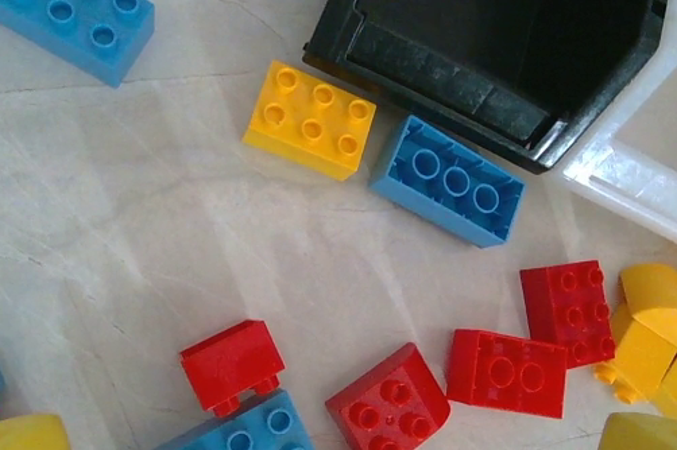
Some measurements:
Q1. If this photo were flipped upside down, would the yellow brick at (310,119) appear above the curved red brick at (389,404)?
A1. no

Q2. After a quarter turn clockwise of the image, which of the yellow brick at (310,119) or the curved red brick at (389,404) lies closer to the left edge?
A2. the curved red brick

